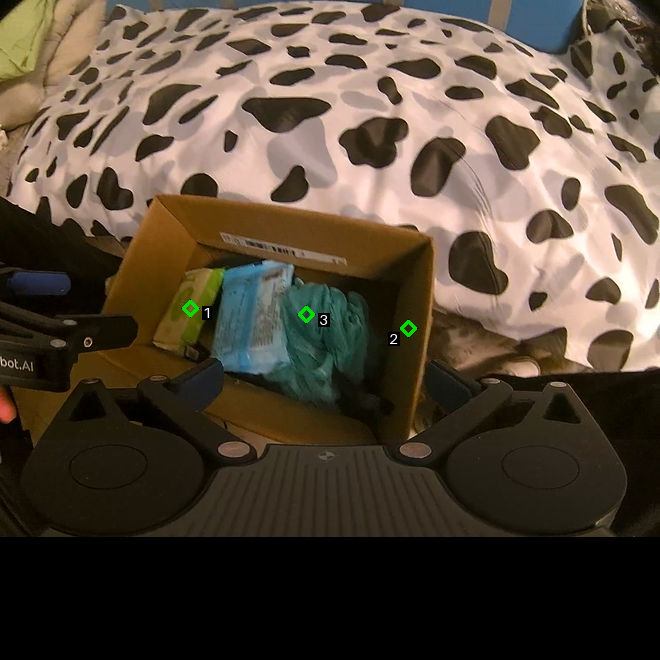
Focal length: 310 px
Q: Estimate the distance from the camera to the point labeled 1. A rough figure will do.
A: It's 0.28 m away.
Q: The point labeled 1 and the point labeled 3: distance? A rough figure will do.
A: Close to 0.12 m.
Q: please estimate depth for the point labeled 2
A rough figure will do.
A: Roughly 0.23 m.
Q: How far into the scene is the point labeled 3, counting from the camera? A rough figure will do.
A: The camera is 0.25 m from the point labeled 3.
